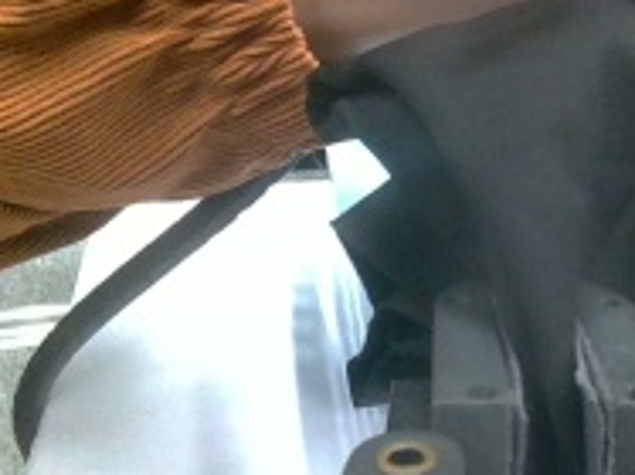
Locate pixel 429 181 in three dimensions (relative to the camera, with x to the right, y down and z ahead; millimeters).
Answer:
(16, -8, 105)

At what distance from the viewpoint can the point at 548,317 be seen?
0.088 m

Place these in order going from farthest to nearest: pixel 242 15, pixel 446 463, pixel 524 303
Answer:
pixel 242 15
pixel 524 303
pixel 446 463

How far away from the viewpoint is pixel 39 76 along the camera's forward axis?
0.169m

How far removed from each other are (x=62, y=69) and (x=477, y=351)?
120mm

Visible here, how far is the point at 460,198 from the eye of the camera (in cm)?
9.9

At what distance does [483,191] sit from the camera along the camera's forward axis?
0.095m

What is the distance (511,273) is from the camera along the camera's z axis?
91 millimetres

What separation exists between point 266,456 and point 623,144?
19.7cm

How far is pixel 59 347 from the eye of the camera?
12.37 inches

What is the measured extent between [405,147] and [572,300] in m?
0.033

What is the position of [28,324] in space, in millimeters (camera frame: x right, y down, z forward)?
(-475, 150, 1347)

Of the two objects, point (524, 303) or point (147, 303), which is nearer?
point (524, 303)

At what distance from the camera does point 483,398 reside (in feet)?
0.242

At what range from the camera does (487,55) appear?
4.40 inches

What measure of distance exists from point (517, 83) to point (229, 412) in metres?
0.214

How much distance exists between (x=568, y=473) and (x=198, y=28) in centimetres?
12.4

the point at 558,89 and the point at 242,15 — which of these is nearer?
the point at 558,89

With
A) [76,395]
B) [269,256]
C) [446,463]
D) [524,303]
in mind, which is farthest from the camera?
[269,256]

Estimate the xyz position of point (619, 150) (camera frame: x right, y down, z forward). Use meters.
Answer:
(0.048, -0.014, 0.113)

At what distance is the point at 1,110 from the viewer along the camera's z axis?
6.66 inches

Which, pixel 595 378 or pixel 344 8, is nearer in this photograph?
pixel 595 378
